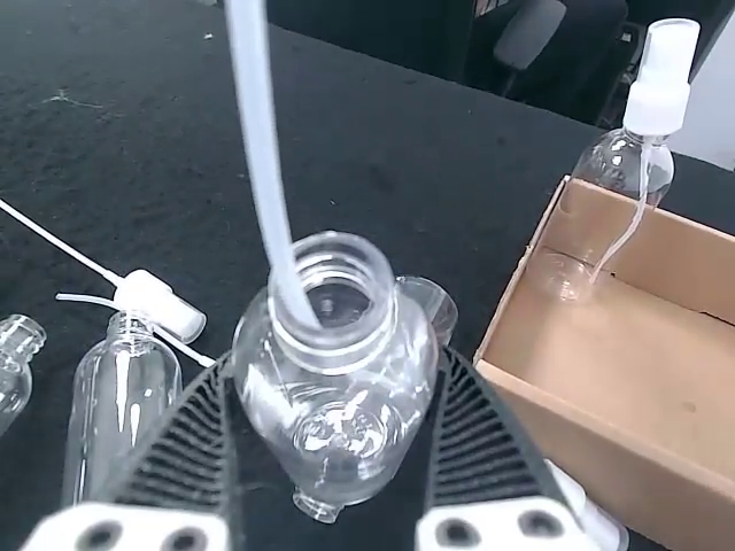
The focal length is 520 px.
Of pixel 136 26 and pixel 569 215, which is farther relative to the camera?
pixel 136 26

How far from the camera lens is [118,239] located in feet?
0.953

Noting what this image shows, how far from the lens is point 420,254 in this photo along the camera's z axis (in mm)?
300

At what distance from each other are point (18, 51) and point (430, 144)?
328 mm

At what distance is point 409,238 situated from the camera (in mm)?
308

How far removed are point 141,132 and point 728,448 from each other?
376 mm

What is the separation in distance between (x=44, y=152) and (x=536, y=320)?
1.035ft

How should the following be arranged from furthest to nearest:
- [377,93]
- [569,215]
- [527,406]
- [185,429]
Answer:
[377,93]
[569,215]
[527,406]
[185,429]

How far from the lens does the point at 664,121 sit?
218 millimetres

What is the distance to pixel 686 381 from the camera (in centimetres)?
25.7

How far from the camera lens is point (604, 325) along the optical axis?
276 millimetres

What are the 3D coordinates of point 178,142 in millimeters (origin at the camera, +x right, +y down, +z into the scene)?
(-121, -85, 346)

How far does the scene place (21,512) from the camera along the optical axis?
201mm

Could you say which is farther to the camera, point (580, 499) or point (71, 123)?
point (71, 123)

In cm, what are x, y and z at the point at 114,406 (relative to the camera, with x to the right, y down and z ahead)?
(-9.6, 5.3, 20.3)

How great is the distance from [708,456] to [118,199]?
0.333 m

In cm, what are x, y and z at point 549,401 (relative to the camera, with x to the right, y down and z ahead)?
(6.9, 4.8, 19.1)

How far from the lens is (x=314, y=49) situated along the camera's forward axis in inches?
17.00

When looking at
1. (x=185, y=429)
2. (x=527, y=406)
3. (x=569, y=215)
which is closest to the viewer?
(x=185, y=429)

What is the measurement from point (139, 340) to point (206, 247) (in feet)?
0.264

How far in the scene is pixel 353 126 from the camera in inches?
14.61

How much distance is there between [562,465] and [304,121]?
273 millimetres
